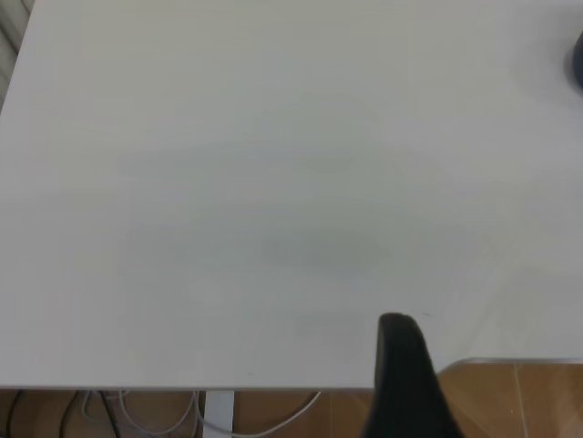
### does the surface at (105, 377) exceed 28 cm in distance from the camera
yes

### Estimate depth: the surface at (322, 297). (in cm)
around 48.2 cm

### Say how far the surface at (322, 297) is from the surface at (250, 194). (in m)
around 0.123 m

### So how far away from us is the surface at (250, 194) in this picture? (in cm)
around 53.1 cm

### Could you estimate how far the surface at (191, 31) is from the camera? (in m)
around 0.623 m

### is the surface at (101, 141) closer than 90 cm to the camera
yes

